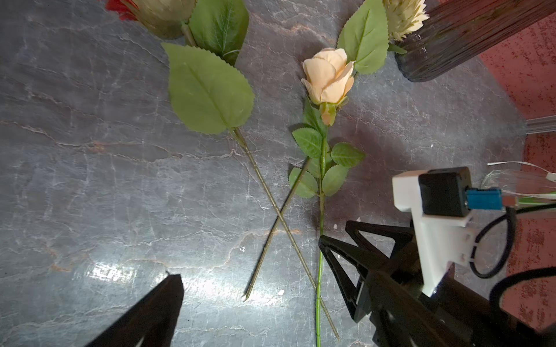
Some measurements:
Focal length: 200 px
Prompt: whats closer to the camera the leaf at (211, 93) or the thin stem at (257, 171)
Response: leaf

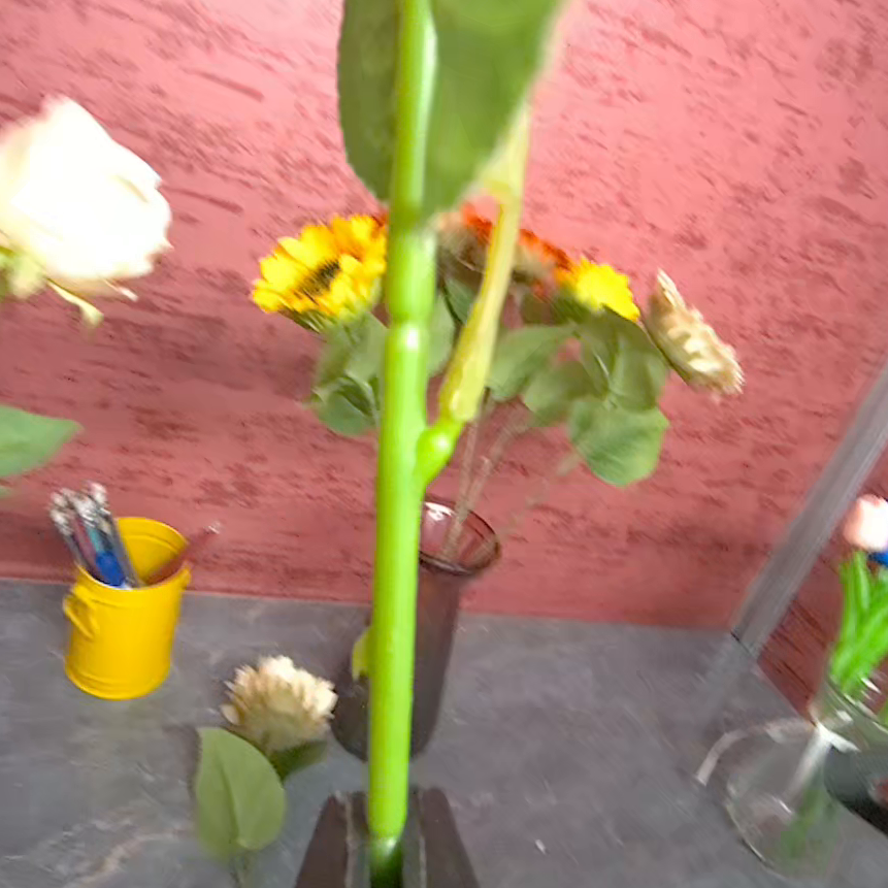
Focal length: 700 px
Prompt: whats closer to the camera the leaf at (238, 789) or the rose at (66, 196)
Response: rose

